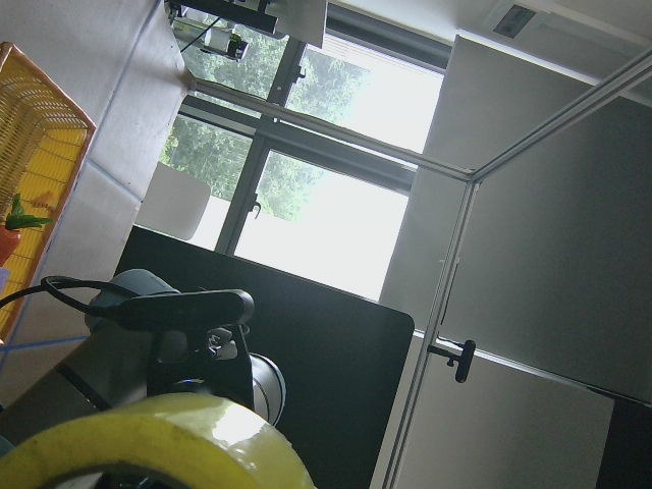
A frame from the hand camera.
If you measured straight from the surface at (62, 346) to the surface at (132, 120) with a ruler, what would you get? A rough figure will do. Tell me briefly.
About 570 mm apart.
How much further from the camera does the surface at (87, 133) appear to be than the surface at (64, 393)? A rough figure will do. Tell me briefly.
I'd say 426 mm.
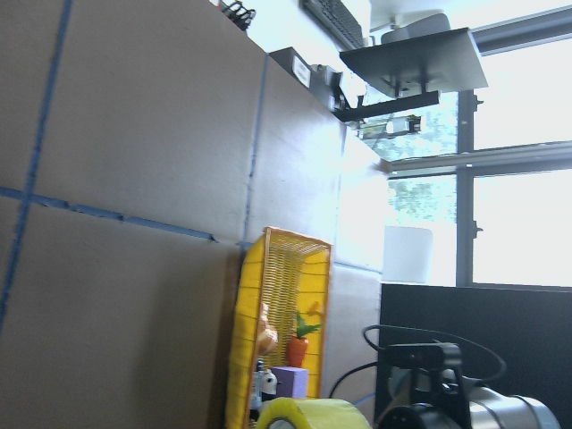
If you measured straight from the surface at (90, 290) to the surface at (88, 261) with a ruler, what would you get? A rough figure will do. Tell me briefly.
About 38 mm apart.
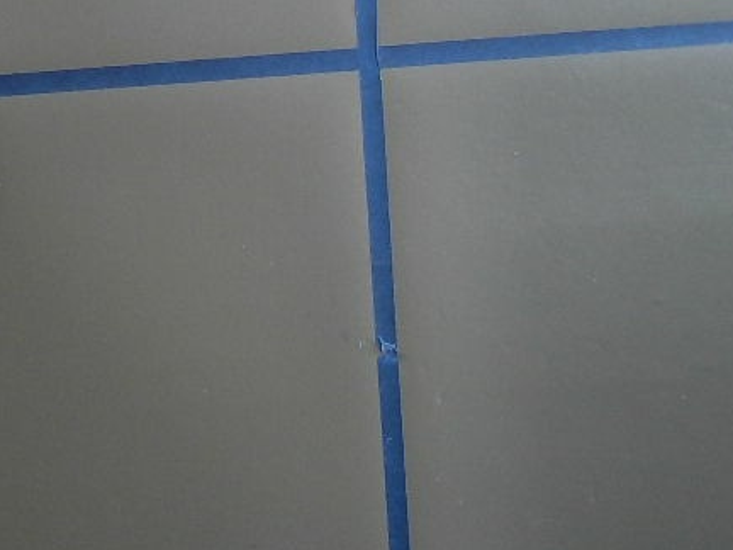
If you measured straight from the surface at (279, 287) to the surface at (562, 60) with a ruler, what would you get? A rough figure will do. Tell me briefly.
About 166 mm apart.
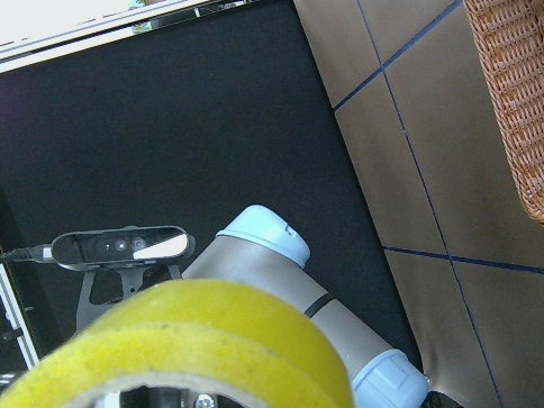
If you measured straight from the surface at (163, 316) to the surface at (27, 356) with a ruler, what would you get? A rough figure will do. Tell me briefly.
About 1344 mm apart.
